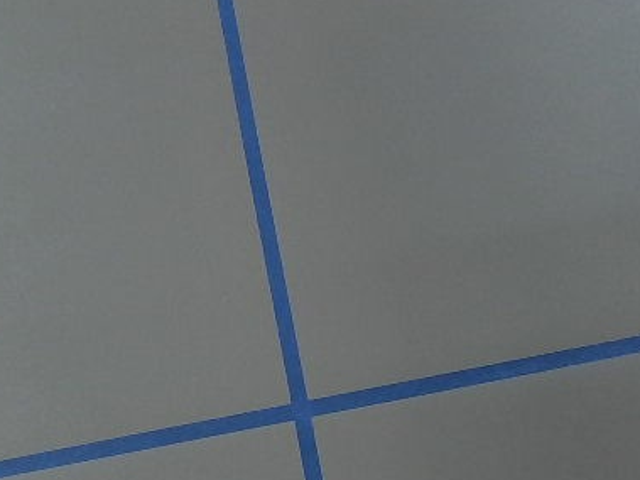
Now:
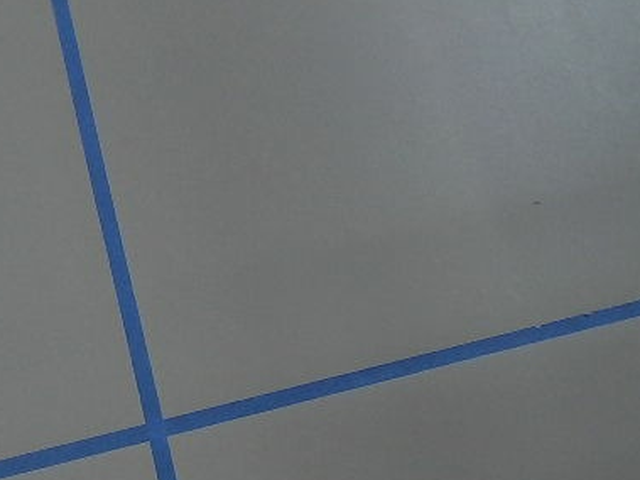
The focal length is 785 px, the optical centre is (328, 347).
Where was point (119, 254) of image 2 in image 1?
[271, 238]
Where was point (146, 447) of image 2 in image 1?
[290, 425]
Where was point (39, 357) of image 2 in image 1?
[195, 335]
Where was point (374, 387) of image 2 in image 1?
[516, 380]
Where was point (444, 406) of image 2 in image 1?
[589, 403]
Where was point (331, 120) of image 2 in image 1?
[485, 109]
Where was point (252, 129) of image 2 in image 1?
[405, 117]
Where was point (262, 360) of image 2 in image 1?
[406, 348]
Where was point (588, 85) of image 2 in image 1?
out of view
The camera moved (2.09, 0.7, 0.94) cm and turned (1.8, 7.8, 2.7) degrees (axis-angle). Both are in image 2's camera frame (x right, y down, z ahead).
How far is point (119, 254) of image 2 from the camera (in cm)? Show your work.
Same point in image 1: (271, 238)
Lens distortion: small
Corrected for the turn = (271, 238) rotated by (-1.8, -7.8, -2.7) degrees = (158, 267)
Parallax in x = 158 - 119 = 39 px
Pixels from centre = 158 - 328 = -170 px
Depth = (focal length · move right - pixels from centre · move ahead) / parallax = (785 · 2.09 - (-170) · 0.94) / 39 = (1640.65 - (-159.8)) / 39 = 1800.45 / 39 = 46.2 cm
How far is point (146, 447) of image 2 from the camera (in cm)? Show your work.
Same point in image 1: (290, 425)
Lens distortion: small
Corrected for the turn = (290, 425) rotated by (-1.8, -7.8, -2.7) degrees = (186, 456)
Parallax in x = 186 - 146 = 40 px
Pixels from centre = 186 - 328 = -142 px
Depth = (focal length · move right - pixels from centre · move ahead) / parallax = (785 · 2.09 - (-142) · 0.94) / 40 = (1640.65 - (-133.48)) / 40 = 1774.13 / 40 = 44.4 cm
